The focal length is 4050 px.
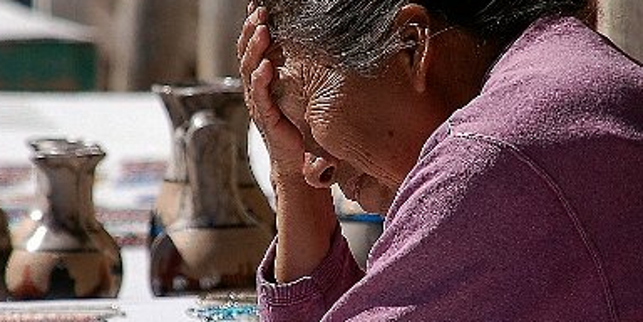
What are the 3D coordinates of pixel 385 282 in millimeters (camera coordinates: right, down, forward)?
(69, 131, 4358)

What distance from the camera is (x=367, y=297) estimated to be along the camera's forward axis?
4389 mm

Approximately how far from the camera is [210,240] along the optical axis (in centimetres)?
751

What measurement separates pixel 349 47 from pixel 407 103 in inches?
4.0

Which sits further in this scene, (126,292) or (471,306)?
(126,292)

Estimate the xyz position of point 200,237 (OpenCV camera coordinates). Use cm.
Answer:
(-23, 14, 752)

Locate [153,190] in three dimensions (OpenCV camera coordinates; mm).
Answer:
(-429, 75, 10313)

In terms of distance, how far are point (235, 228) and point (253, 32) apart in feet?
8.53

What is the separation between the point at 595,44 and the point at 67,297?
3.09 meters

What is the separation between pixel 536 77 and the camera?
4490 mm

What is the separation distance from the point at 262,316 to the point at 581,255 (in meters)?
1.06

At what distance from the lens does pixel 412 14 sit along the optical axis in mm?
4643

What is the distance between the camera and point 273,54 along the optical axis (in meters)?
4.97

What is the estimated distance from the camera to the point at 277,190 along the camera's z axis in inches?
209

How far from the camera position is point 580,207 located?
436 centimetres

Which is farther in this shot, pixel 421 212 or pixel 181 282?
pixel 181 282

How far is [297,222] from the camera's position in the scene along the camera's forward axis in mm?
5300

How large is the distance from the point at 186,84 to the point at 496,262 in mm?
3774

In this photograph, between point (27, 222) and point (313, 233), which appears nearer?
point (313, 233)

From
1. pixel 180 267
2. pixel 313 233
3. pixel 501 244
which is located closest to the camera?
pixel 501 244

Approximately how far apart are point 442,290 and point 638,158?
11.9 inches

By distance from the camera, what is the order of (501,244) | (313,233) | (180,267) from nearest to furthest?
(501,244), (313,233), (180,267)

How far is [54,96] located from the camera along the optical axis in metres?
12.6
